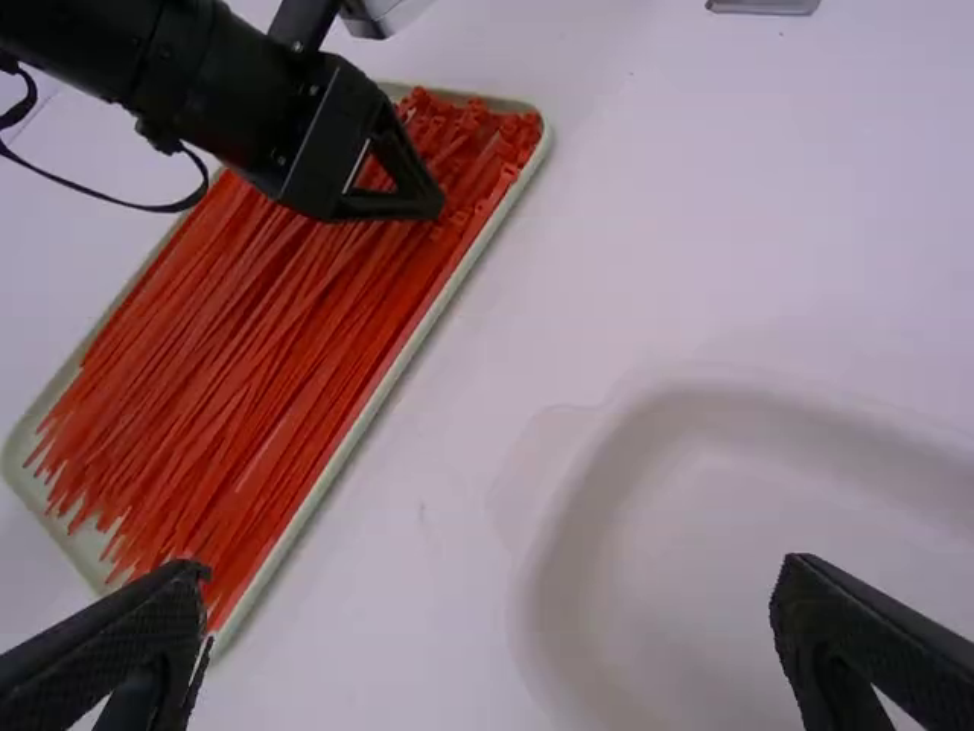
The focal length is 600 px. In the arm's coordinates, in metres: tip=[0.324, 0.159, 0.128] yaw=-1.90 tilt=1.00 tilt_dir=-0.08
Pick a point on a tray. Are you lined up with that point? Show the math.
Tray: pixel (82, 547)
Where the gripper would land if lowered vertically: (645, 653)
Offset right in the image ≈ -0.327 m
Offset up in the image ≈ 0.065 m
Image right, in the arm's axes = (cos(yaw), sin(yaw)) = (cos(-1.90), sin(-1.90)) = (-0.323, -0.946)
Image up, in the arm's axes = (-sin(yaw), cos(yaw)) = (0.946, -0.323)
Move = offset right * image right + offset up * image up = -0.327 * (-0.323, -0.946) + 0.065 * (0.946, -0.323) = (0.167, 0.288) m
New position = tip + move = (0.324, 0.159) + (0.167, 0.288) = (0.491, 0.447) m
Distance to move = sqrt(0.167^2 + 0.288^2) = 0.333 m
Lined up (within 0.02 m)? 0.333 >= 0.02, so no
